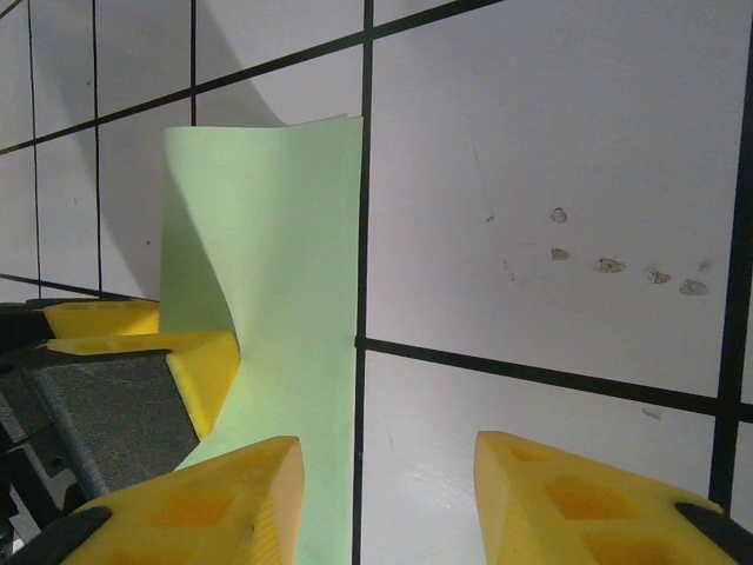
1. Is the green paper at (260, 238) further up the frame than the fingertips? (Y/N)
Y.
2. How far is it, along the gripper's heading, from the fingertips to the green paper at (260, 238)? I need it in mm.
106 millimetres in the pointing direction.
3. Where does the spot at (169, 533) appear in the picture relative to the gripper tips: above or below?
In the picture, the spot at (169, 533) is below the gripper tips.
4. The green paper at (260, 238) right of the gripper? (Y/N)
N
